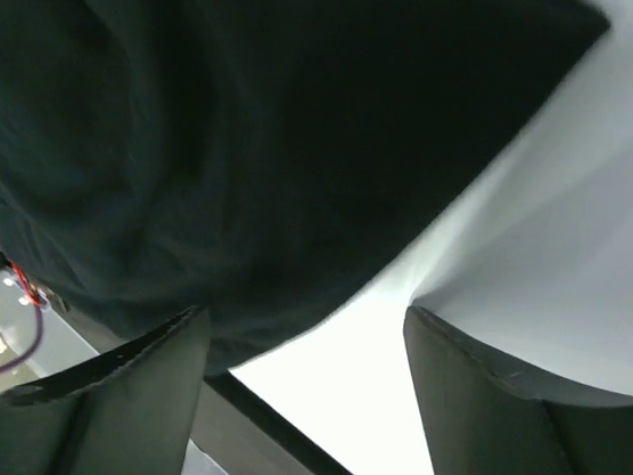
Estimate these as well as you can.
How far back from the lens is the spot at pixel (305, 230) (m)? Close to 0.140 m.
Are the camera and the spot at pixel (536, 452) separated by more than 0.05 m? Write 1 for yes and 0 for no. 1
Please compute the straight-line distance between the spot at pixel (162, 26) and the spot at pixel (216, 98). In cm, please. They're about 2.4 cm apart.
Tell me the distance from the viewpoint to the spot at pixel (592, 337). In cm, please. Around 12.9 cm.
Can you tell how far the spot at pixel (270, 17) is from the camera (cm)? Estimated at 11.2 cm.
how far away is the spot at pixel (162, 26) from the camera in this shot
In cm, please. Roughly 12.5 cm.
